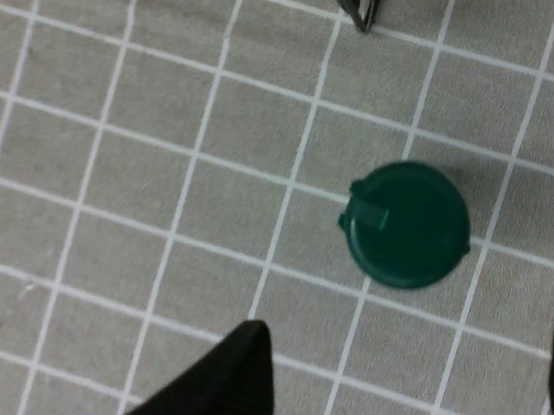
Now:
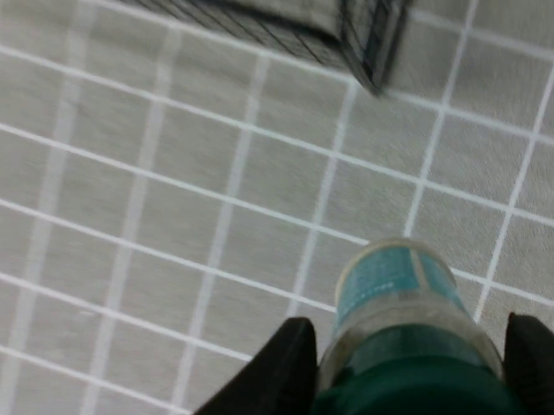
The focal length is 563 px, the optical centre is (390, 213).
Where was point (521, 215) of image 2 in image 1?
[525, 166]
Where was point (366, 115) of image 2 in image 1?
[352, 56]
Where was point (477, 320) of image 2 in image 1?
[473, 288]
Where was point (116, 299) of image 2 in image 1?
[64, 271]
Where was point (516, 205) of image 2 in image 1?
[520, 155]
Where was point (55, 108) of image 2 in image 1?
[5, 57]
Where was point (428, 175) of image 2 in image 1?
[420, 122]
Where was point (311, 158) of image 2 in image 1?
[289, 106]
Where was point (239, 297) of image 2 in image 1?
[208, 265]
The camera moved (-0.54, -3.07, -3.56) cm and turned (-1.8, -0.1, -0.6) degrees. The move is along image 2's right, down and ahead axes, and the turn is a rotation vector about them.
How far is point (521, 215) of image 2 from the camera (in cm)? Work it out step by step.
Match in image 1: (525, 166)
Lens distortion: small
With the camera's turn undone = (525, 166) rotated by (1.8, 0.1, 0.6) degrees = (527, 150)
Disparity in y = 150 - 215 = -65 px
Pixels from centre = 150 - 213 = -63 px
Depth = (focal length * move down - pixels from centre * move ahead) / disparity = (563 * (-3.07) - (-63) * (-3.56)) / (-65) = (-1728.41 - 224.28) / (-65) = -1952.69 / (-65) = 30.0 cm
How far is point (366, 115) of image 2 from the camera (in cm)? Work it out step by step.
Match in image 1: (352, 56)
Lens distortion: small
With the camera's turn undone = (352, 56) rotated by (1.8, 0.1, 0.6) degrees = (354, 36)
Disparity in y = 36 - 115 = -79 px
Pixels from centre = 36 - 213 = -177 px
Depth = (focal length * move down - pixels from centre * move ahead) / disparity = (563 * (-3.07) - (-177) * (-3.56)) / (-79) = (-1728.41 - 630.12) / (-79) = -2358.53 / (-79) = 29.9 cm
